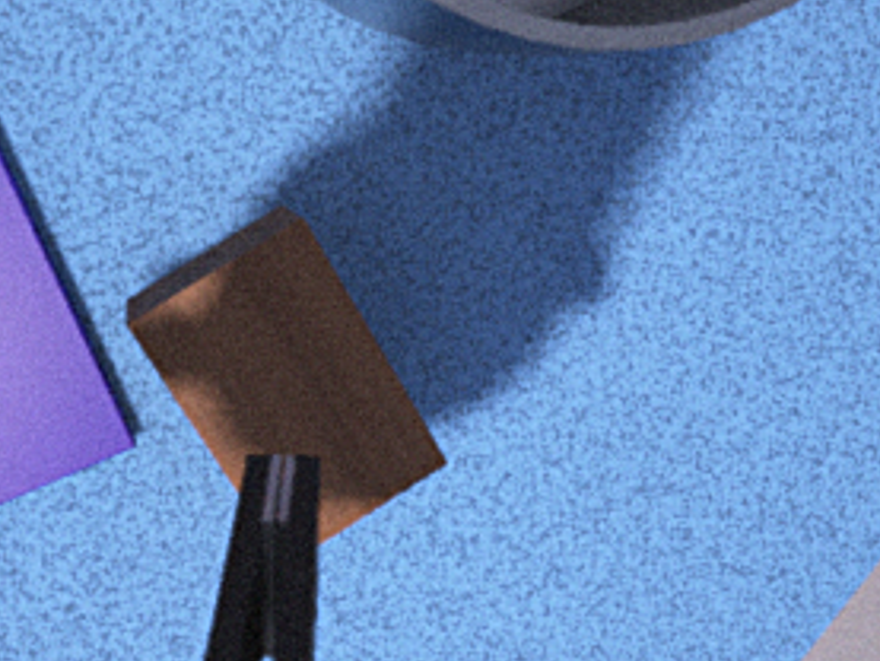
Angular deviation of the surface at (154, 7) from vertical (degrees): 90°
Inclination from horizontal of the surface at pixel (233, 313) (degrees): 0°
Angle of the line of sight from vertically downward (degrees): 19°
